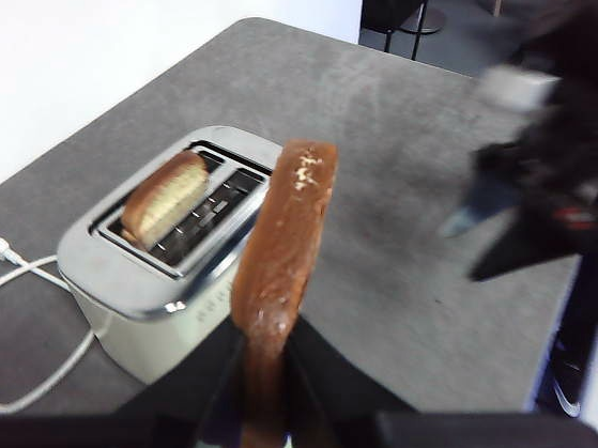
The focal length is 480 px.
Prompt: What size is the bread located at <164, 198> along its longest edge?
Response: 10.4 cm

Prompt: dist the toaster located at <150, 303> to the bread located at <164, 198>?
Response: 10.1 cm

